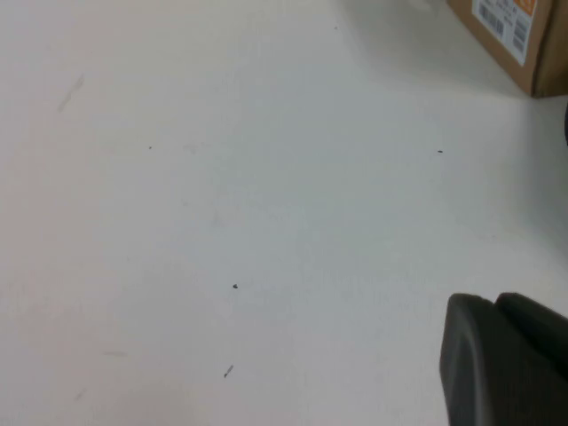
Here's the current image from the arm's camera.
what depth is point (566,276) at
Options: 17.0cm | 27.4cm | 44.1cm | 10.5cm
27.4cm
